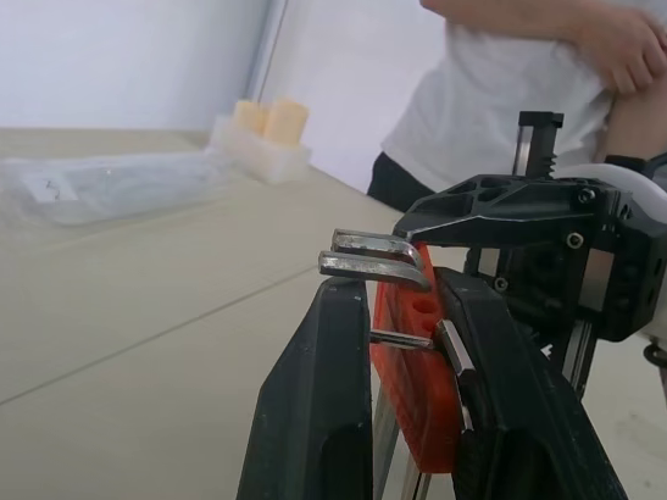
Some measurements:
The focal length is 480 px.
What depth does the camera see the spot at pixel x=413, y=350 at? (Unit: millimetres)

81

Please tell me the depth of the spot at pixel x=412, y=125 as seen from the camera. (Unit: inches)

33.5

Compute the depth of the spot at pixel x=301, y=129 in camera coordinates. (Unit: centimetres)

75.3

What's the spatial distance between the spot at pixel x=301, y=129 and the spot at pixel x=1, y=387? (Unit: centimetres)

56.9

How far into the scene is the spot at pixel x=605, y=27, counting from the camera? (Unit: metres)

0.602

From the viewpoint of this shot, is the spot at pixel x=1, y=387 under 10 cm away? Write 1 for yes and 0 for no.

0

